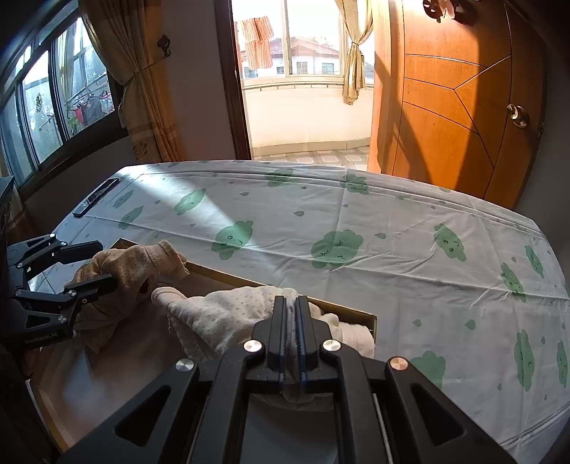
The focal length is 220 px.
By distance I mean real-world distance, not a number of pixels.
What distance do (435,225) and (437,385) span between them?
0.677 feet

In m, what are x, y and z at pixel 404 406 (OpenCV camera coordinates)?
(0.031, 0.043, 0.041)

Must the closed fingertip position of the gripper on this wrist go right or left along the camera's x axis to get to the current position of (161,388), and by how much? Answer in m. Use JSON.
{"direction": "left", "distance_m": 0.039}

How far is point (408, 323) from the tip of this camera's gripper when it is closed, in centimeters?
11.3

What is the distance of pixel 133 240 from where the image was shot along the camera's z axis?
26.6 centimetres

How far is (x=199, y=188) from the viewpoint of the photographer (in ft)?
1.152

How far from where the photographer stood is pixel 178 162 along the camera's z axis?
463mm

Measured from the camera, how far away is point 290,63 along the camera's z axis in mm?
1776

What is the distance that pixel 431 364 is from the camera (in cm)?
13.1

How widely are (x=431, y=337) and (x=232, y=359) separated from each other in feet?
0.561

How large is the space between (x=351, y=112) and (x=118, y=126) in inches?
95.23

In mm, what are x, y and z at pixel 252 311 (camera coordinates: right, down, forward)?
(-20, 37, 119)

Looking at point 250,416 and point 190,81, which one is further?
point 190,81

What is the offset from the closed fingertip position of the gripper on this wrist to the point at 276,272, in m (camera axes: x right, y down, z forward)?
(-0.012, -0.010, 0.085)

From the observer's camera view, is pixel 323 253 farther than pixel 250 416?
Yes

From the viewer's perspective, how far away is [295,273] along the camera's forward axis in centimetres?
21.2

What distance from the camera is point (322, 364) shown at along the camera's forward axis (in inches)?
2.62

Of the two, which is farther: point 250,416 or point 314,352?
point 250,416

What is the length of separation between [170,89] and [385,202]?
1024mm

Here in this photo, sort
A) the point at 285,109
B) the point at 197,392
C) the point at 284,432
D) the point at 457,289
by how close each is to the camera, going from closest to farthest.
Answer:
the point at 197,392, the point at 284,432, the point at 457,289, the point at 285,109

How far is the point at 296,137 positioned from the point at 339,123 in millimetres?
558

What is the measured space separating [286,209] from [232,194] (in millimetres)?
98

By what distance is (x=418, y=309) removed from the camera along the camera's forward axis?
0.169 meters

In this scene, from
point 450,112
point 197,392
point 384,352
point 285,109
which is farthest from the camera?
point 285,109

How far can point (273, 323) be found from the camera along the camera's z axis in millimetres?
89

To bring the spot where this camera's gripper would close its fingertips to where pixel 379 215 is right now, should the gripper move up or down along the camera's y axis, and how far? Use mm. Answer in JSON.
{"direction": "up", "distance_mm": 77}

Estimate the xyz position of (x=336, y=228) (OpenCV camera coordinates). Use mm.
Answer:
(57, -21, 254)
